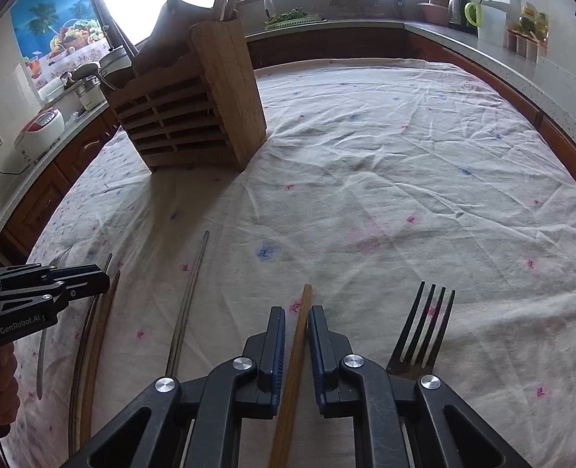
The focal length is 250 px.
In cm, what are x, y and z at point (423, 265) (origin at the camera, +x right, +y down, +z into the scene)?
(7.7, 1.7, 12.8)

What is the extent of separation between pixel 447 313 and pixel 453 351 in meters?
0.021

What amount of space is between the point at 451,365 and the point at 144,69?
0.299 meters

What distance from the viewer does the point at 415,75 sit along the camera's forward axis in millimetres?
322

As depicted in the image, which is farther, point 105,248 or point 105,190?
point 105,190

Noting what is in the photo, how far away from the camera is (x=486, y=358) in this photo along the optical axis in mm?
86

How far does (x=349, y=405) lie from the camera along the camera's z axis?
0.188ft

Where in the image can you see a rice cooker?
(40,131)

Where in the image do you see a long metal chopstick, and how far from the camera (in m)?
[190, 296], 0.149 m

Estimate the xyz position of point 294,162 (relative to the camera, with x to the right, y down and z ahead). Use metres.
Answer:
(0.005, -0.061, 0.212)

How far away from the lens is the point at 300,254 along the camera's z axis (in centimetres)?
15.2

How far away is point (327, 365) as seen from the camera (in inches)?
2.75

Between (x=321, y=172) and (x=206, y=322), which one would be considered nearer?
(x=206, y=322)

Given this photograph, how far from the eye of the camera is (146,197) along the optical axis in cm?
23.6

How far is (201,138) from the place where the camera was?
0.207m

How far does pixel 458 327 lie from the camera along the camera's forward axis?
0.330 feet

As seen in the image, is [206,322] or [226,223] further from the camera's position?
[226,223]

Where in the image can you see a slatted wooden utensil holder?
(206, 123)

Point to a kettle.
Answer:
(457, 8)

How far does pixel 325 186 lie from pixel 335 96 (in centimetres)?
18.5

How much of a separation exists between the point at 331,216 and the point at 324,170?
1.99 inches
